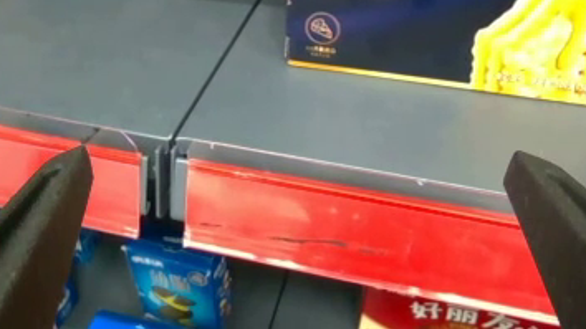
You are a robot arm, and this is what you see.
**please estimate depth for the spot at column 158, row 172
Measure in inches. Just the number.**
9.9

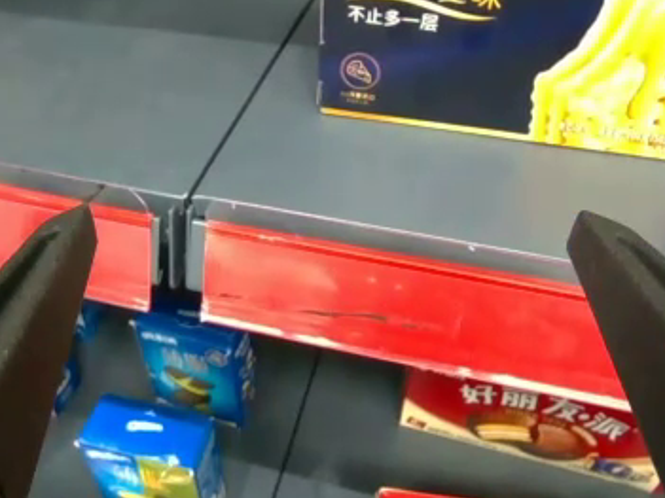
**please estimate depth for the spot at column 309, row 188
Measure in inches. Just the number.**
10.1

